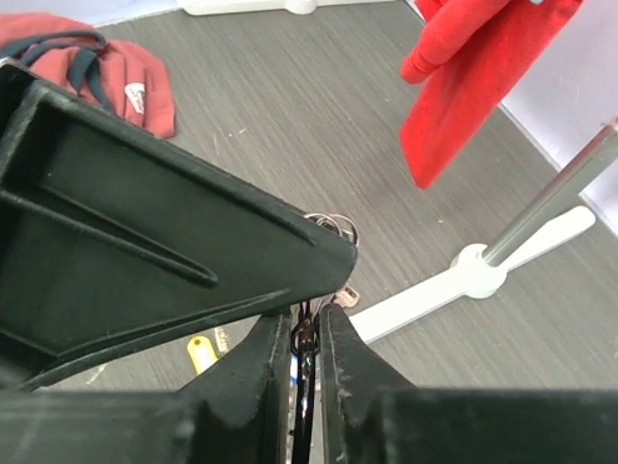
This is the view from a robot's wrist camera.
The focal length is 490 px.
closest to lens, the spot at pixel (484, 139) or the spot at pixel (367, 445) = The spot at pixel (367, 445).
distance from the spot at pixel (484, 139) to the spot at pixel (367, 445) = 70.1 centimetres.
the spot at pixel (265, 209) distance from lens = 11.5 centimetres.
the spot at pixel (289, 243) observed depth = 11.8 centimetres.
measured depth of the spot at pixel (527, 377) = 51.4 centimetres.
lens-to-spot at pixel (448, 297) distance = 52.7 centimetres.
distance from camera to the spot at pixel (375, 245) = 56.9 centimetres.
